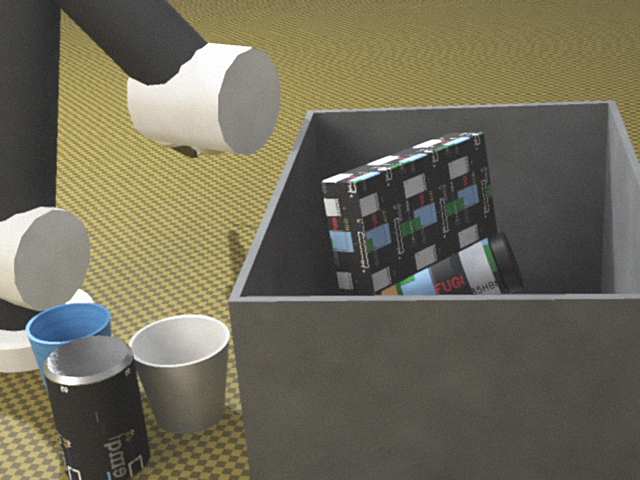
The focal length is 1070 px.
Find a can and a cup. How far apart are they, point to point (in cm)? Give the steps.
Can: pixel (97, 409), depth ≈ 87.0 cm
Cup: pixel (186, 385), depth ≈ 93.6 cm
Offset across the image ≈ 6.5 cm
Depth offset = 93.6 − 87.0 = 6.6 cm
Distance = √(offset across the image² + depth offset²) = √(6.5² + 6.6²) = 9.3 cm
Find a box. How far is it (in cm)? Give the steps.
Pixel: (409, 211)
Edge pixels: (390, 155), (432, 265)
Size in pixels = √((432 − 390)² + (265 − 155)²) = 118 px
Actual size ≈ 9.8 cm
Depth = focal length × actual size / size in pixels = 1070 × 9.8 / 118 = 88.9 cm
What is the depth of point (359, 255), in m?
0.84
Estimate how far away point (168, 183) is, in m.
1.53
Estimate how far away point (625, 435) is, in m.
0.73
